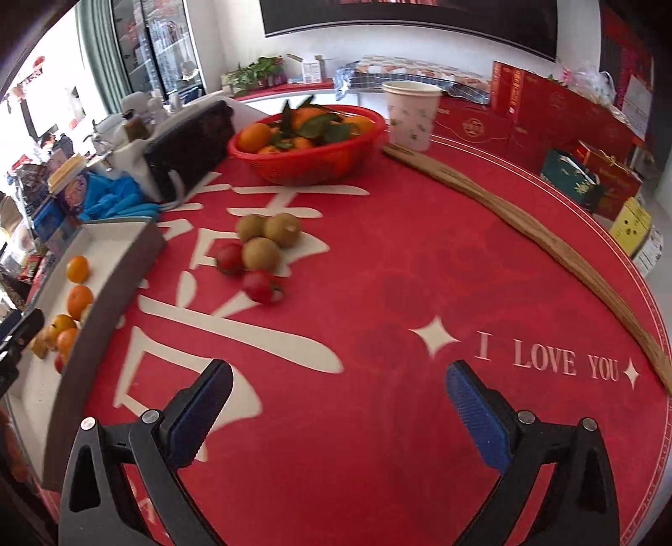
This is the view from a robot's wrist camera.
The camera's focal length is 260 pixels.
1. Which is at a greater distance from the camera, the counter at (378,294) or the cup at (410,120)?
The cup is the farther one.
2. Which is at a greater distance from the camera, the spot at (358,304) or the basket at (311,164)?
The basket at (311,164) is the farther one.
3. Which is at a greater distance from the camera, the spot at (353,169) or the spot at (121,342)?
The spot at (353,169) is the farther one.
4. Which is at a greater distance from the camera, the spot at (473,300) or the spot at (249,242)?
The spot at (249,242) is the farther one.
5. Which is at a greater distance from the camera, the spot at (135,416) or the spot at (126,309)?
The spot at (126,309) is the farther one.
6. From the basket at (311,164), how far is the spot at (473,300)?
Approximately 6.7 inches.
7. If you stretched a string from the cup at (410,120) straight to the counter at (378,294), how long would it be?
About 8.6 inches.
